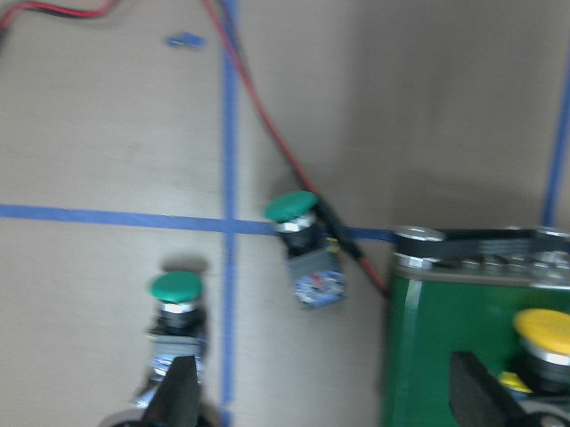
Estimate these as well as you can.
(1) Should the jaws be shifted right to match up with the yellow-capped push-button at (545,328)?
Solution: yes
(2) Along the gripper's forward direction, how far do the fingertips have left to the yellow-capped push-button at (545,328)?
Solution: 8.3 centimeters
